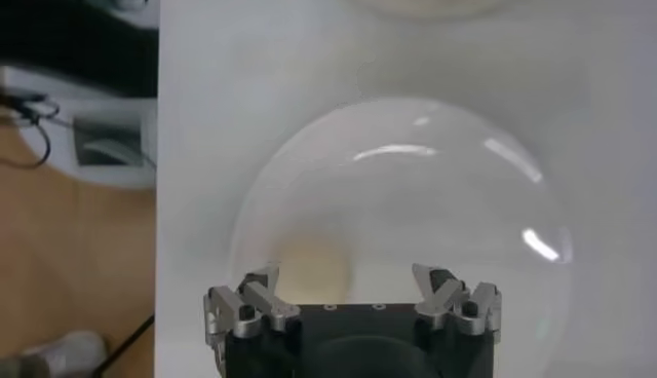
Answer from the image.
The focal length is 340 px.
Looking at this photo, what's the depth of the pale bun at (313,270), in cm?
33 cm
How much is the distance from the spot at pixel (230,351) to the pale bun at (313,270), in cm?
19 cm
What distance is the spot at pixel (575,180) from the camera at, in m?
0.33 m
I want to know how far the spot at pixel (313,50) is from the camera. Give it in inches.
13 in
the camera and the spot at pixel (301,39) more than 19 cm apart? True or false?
true
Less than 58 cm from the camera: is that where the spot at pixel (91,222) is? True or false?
false
